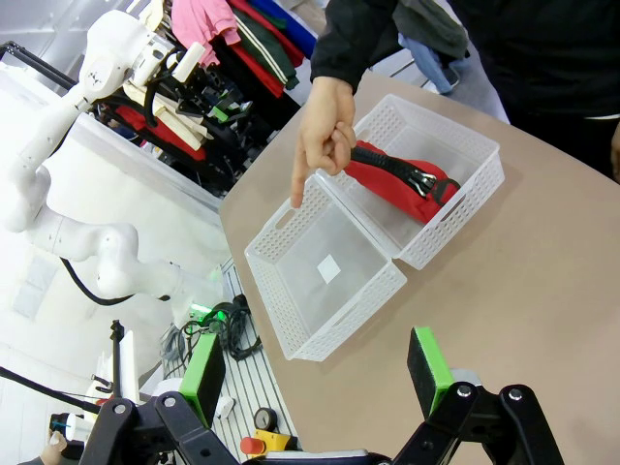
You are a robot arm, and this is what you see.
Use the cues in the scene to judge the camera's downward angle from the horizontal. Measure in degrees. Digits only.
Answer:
38
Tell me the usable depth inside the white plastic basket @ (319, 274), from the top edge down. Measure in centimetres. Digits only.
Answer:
7
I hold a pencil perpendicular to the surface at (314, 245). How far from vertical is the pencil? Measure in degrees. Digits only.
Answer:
1
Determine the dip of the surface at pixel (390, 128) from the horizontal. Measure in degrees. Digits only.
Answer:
82
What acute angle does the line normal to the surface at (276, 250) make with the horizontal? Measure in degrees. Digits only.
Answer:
12
